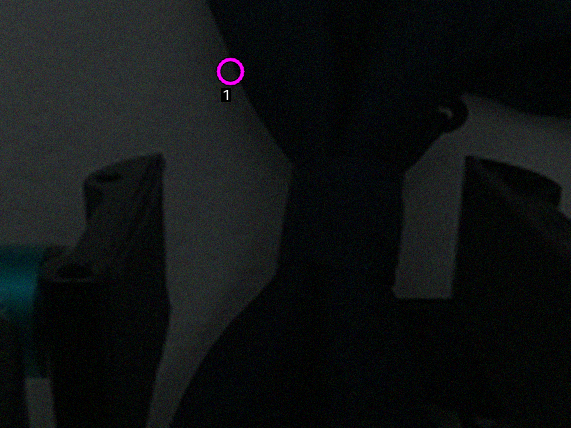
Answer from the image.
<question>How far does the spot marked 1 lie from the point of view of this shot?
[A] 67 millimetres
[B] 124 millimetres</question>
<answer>B</answer>
